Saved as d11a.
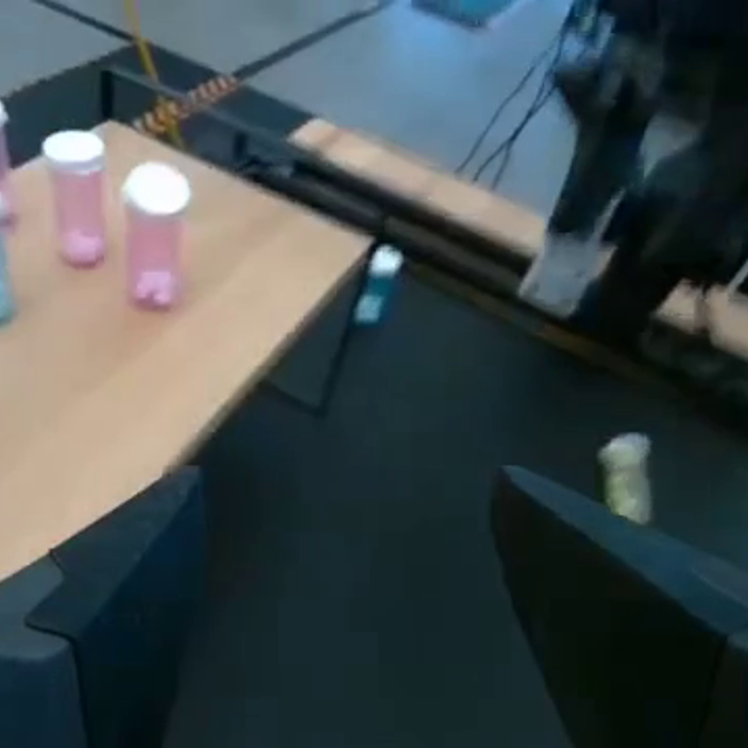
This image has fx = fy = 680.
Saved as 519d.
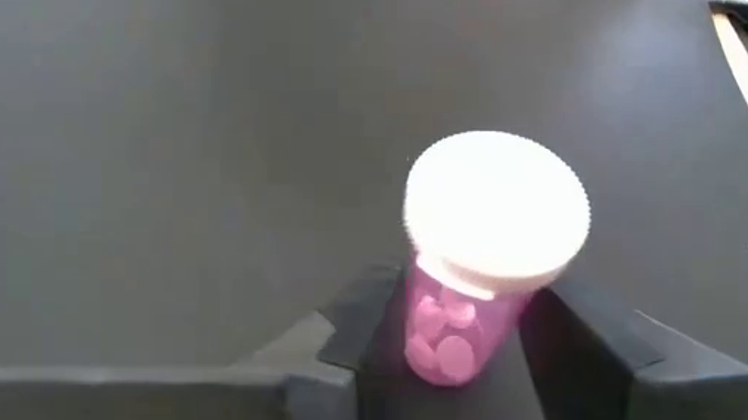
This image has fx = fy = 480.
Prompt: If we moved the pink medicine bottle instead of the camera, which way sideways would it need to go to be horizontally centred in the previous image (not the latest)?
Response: right

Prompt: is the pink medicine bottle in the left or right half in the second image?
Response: right

